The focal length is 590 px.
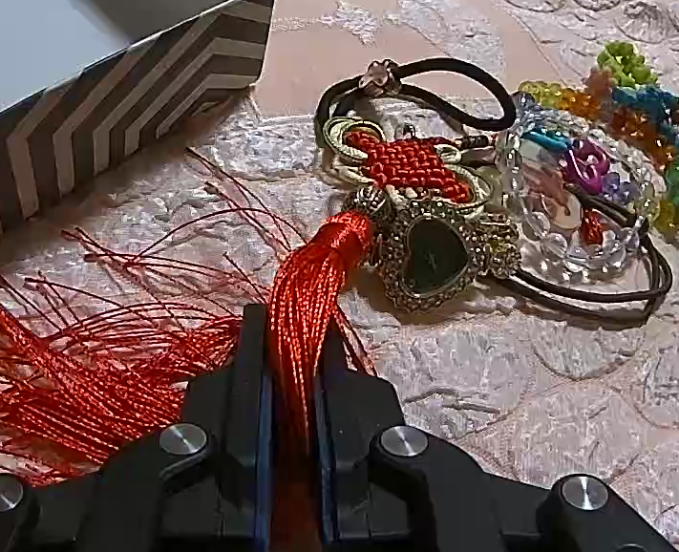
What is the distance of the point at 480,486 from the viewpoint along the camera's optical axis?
7.3 cm

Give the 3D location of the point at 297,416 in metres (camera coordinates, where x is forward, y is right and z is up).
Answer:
(0.104, -0.007, -0.025)

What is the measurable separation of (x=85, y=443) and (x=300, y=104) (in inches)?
4.68

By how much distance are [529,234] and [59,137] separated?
0.426 ft

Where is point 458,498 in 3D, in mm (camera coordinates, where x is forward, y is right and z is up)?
(71, 16, -29)

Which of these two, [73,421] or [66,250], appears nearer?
[73,421]

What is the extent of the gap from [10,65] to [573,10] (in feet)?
0.870

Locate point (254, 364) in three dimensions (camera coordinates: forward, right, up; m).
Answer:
(0.099, -0.014, -0.015)

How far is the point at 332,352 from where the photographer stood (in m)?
0.103

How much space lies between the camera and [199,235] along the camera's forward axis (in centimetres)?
14.3

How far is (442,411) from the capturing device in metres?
0.134

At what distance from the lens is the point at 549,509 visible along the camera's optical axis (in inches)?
2.79

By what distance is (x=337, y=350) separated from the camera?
0.104 metres

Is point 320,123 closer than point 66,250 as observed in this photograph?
No

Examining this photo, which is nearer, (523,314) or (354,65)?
(523,314)

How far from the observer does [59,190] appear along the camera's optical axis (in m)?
0.132

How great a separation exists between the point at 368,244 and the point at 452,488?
0.251ft

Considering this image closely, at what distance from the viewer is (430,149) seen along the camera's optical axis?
162 mm

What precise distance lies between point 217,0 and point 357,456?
143 mm

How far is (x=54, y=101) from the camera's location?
0.108m

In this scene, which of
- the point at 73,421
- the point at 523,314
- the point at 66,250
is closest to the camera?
the point at 73,421

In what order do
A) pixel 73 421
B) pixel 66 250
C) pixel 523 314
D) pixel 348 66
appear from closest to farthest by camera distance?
pixel 73 421, pixel 66 250, pixel 523 314, pixel 348 66

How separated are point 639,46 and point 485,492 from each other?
0.281 m
